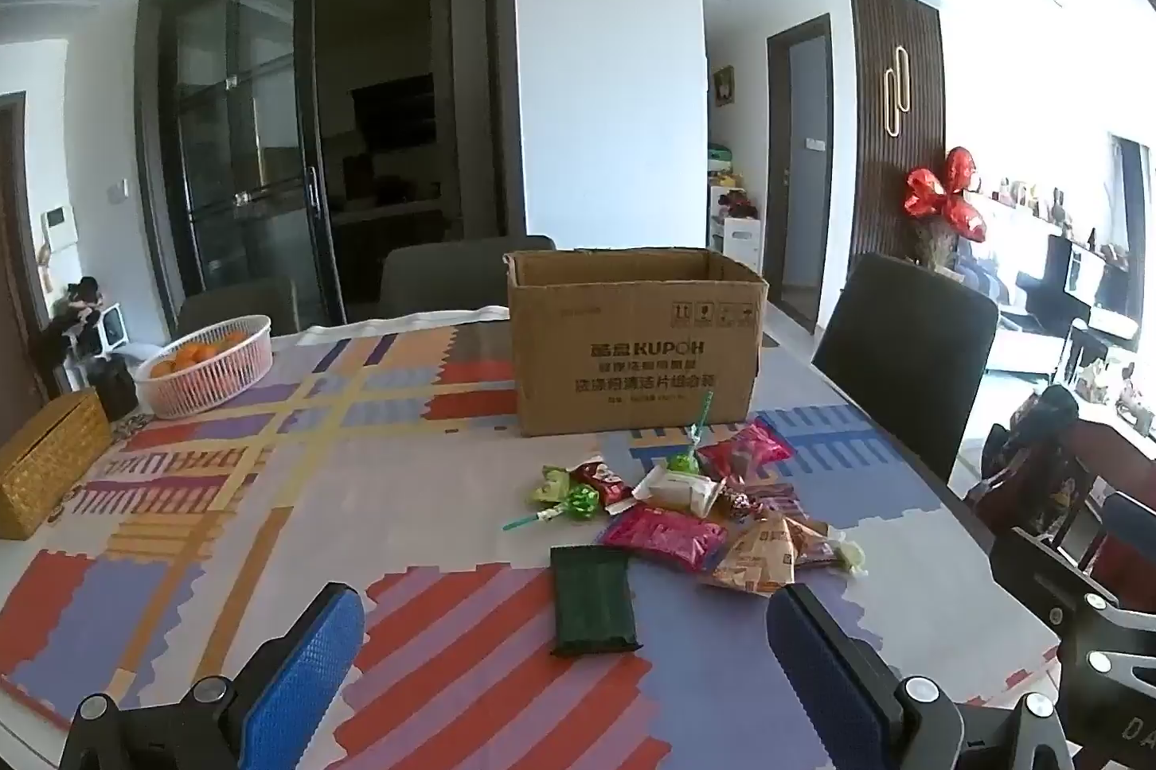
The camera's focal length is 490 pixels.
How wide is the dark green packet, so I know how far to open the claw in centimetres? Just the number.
5
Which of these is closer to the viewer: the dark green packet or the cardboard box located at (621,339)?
dark green packet
